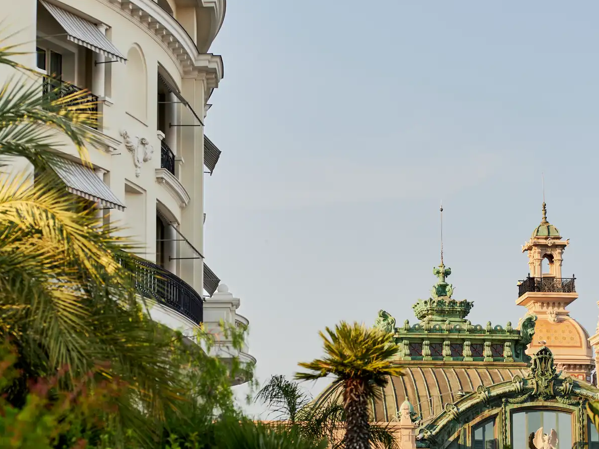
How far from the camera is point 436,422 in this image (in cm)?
5187

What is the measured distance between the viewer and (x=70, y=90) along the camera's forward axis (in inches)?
1113

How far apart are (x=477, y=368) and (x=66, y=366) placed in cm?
4404

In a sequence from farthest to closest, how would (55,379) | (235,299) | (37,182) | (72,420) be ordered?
1. (235,299)
2. (37,182)
3. (72,420)
4. (55,379)

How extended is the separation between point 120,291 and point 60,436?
222 centimetres

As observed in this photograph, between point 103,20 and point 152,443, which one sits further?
point 103,20

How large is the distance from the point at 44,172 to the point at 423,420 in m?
36.7

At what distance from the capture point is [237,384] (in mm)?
34099

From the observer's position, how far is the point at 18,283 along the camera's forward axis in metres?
15.6

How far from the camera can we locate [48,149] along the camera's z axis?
57.2 feet

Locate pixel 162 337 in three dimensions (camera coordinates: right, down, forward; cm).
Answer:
(-162, 134, 1755)

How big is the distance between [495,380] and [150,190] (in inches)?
1140

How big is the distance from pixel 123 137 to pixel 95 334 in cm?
1391

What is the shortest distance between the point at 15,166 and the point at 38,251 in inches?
425

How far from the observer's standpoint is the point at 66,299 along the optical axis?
15793 millimetres

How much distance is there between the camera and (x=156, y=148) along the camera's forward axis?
103ft

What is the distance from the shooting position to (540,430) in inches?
2020

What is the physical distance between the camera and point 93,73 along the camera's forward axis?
29250 mm

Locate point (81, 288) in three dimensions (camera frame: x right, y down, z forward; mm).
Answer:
(-2414, 710, 16387)

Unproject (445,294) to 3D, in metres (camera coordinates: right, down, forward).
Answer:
(6.22, 2.99, 63.11)

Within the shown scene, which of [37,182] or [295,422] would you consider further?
[295,422]

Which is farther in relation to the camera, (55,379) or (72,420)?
(72,420)

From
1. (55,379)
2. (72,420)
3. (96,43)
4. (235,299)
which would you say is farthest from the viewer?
(235,299)
